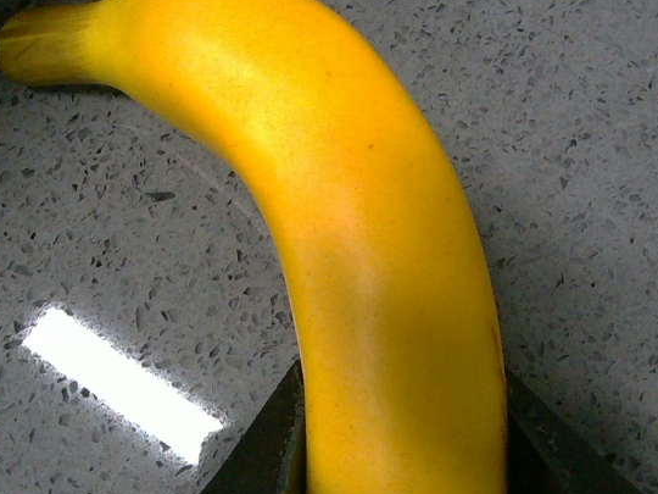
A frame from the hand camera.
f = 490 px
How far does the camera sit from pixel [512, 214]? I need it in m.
0.12

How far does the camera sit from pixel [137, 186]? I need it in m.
0.12

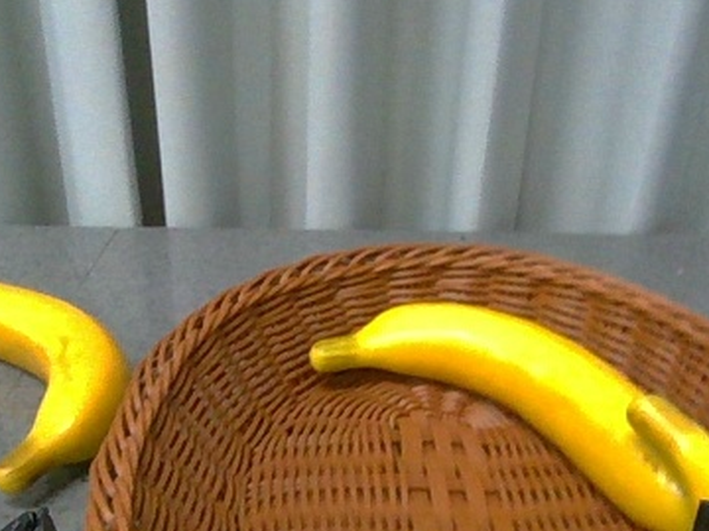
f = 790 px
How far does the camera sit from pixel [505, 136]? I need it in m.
0.63

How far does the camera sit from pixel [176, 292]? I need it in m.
0.52

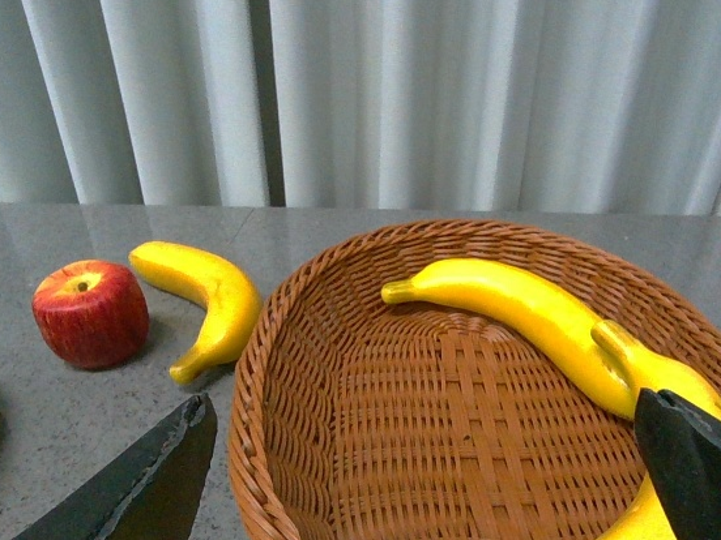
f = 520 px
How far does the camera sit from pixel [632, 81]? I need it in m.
0.56

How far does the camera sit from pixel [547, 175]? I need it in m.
0.63

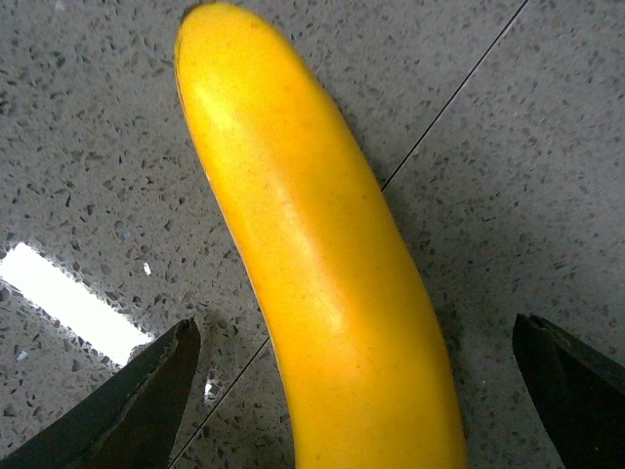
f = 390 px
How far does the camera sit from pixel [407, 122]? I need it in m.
0.12

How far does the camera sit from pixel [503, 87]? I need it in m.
0.13

